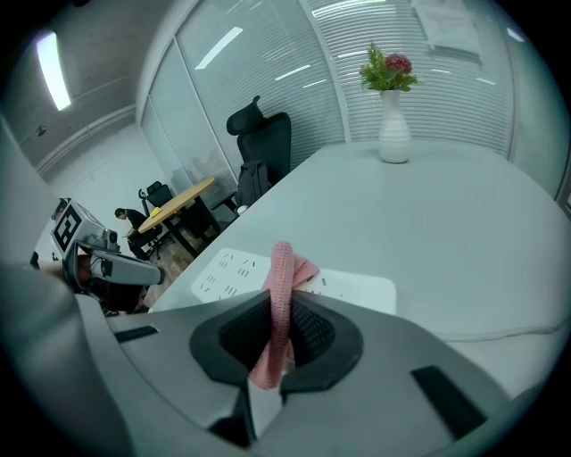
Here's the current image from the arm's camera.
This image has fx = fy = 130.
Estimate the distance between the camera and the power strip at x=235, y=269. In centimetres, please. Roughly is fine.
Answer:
16 cm.
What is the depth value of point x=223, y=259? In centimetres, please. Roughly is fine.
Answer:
18 cm.
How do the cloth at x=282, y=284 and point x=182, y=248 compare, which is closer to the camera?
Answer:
The cloth at x=282, y=284.
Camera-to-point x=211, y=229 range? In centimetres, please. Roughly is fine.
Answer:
203 cm.
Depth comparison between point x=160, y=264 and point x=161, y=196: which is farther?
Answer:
Point x=161, y=196.
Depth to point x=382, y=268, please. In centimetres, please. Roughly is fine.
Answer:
13 cm.
